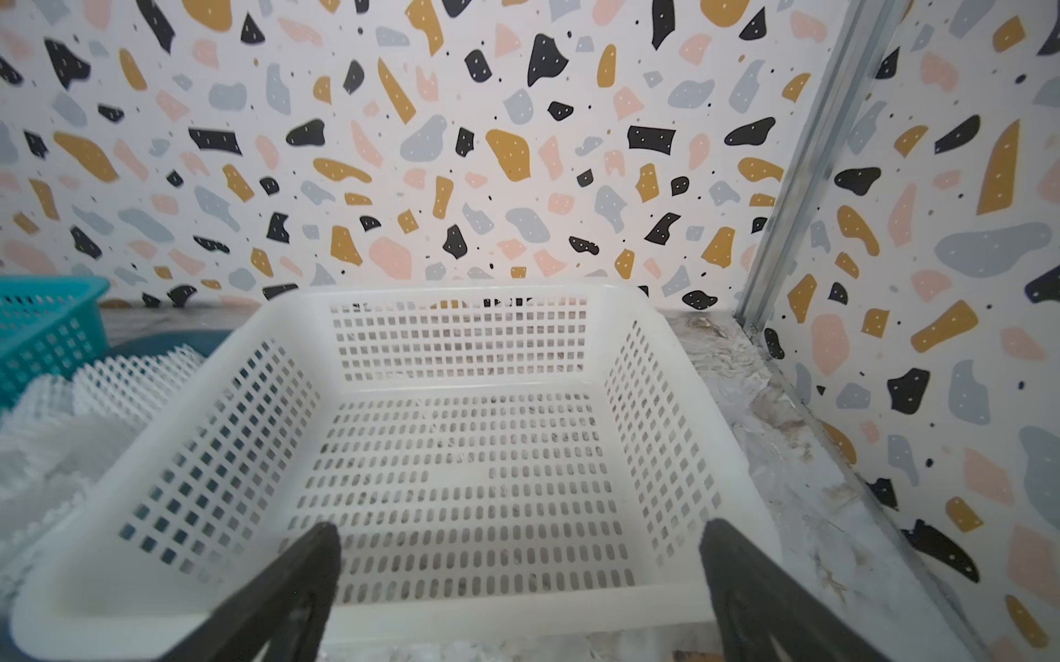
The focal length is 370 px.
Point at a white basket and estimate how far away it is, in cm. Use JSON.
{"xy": [502, 433], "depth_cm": 34.5}
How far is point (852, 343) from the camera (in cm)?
37.5
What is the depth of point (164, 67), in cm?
38.6
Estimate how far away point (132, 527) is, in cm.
20.0
